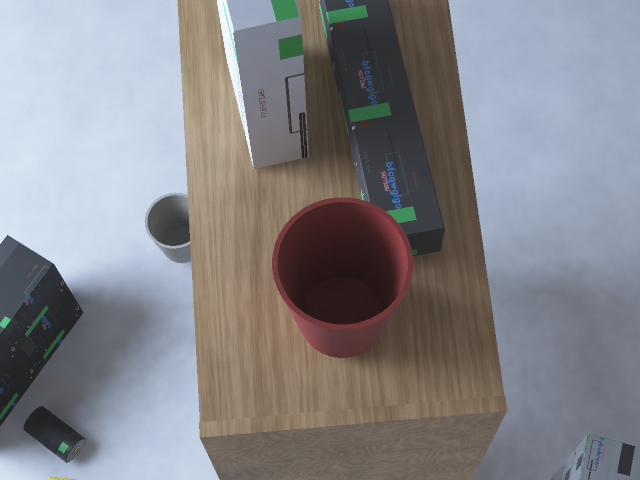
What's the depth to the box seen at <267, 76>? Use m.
0.72 m
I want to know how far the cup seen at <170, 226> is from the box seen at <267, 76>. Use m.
0.79 m
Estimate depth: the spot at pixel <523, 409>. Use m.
1.42 m
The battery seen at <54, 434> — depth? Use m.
1.39 m
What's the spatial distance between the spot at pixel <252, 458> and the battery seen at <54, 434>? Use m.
0.60 m
